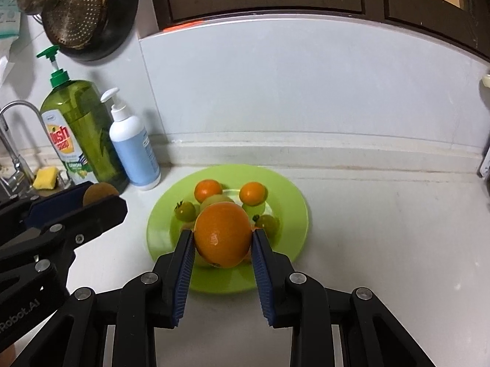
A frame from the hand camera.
The bright orange seen at (x=252, y=193) is at a depth of 12.2 in.
The estimated width of the bright orange seen at (x=252, y=193) is 1.6 in.
The green dish soap bottle lies at roughly 11.4 in from the camera.
